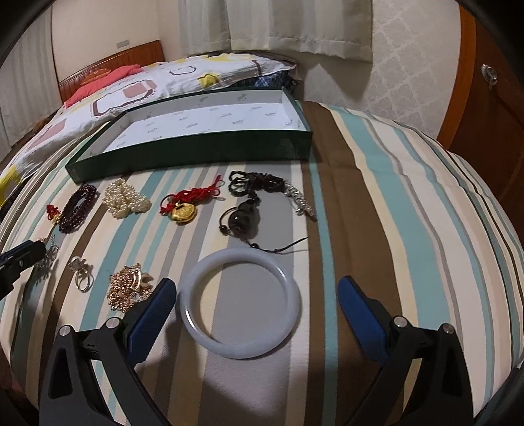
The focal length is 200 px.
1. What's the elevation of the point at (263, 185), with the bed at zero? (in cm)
approx. 0.0 centimetres
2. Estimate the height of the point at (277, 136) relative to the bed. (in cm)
approx. 2.9 centimetres
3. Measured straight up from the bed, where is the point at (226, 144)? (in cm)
approx. 2.2 centimetres
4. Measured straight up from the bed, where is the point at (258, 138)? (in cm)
approx. 2.7 centimetres
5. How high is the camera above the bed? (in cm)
approx. 11.6 centimetres
